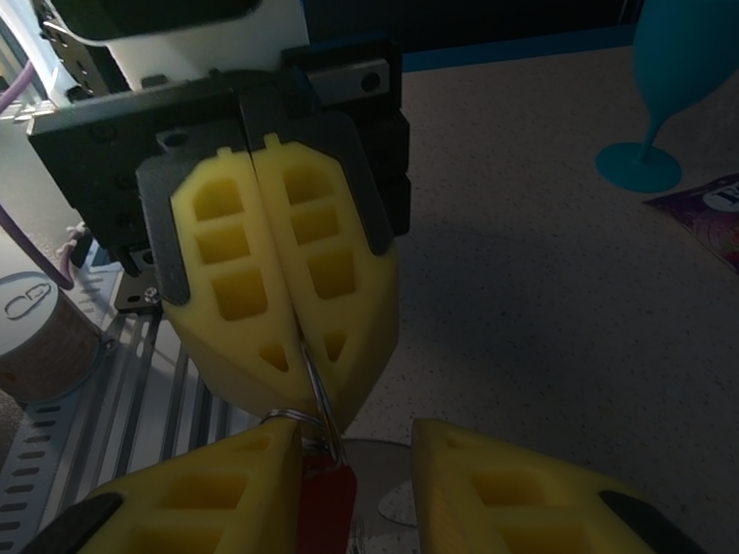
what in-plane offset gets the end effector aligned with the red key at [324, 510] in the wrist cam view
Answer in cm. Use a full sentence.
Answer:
The horizontal and vertical correction to target the red key at [324, 510] is 0.7 cm left and 1.9 cm down.
